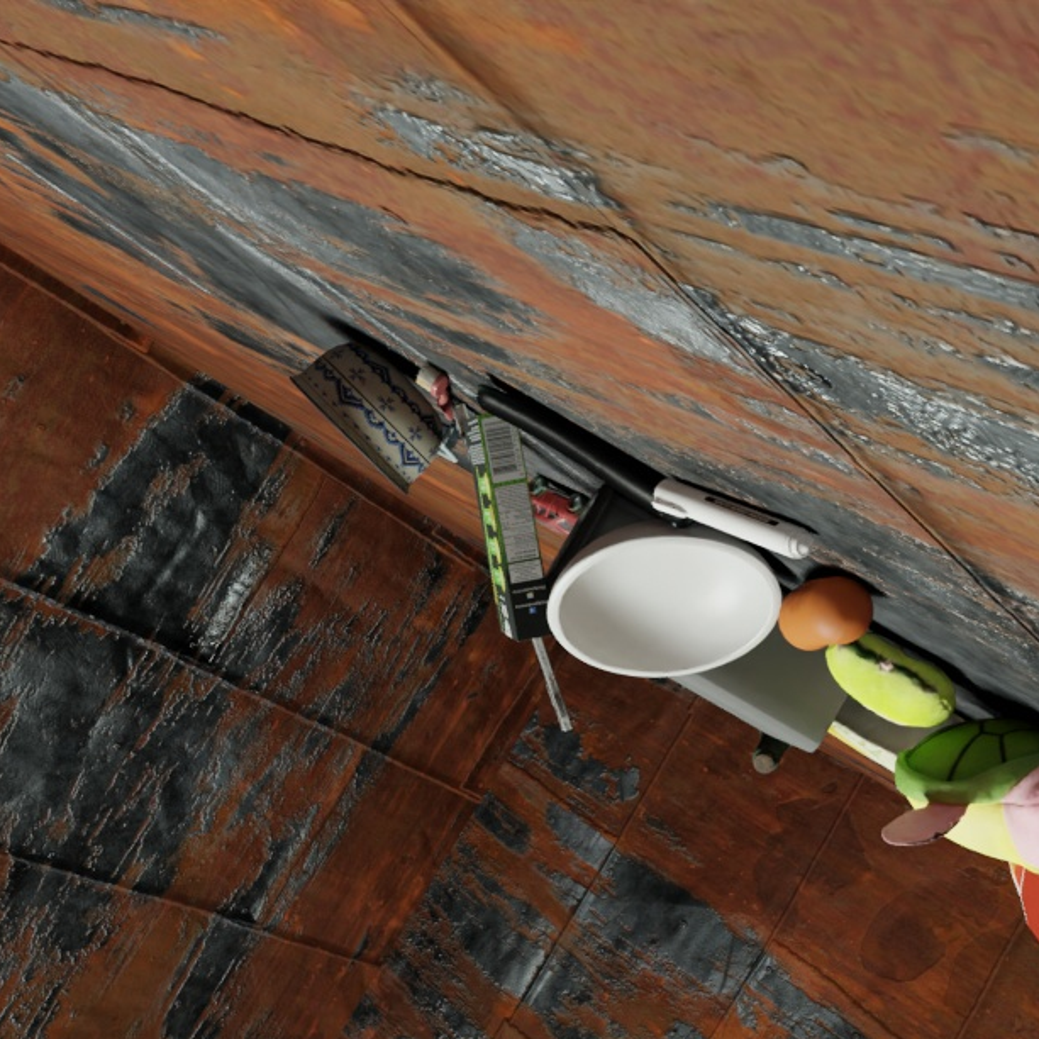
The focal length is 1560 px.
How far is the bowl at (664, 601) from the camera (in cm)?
100.3
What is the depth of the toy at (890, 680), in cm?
103.1
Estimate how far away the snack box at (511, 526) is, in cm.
103.6
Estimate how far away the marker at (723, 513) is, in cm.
84.5
